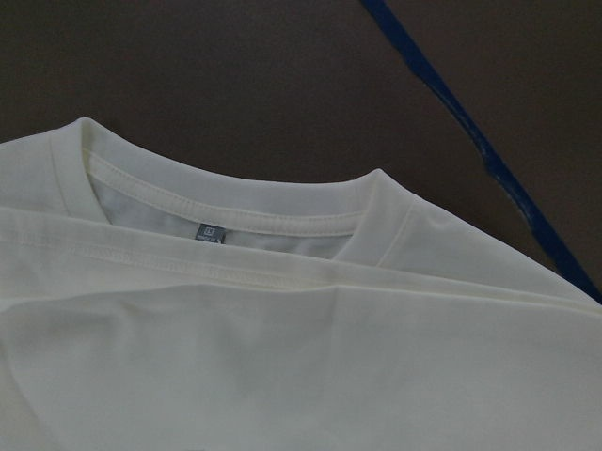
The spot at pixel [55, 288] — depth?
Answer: 25.3 cm
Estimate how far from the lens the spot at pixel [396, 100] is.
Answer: 23.1 cm
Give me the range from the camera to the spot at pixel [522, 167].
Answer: 22.4 cm
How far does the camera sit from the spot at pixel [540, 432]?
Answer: 21.9 cm
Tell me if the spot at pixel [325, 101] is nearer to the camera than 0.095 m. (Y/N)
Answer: N
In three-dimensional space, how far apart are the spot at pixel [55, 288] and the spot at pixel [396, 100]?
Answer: 22.0 cm
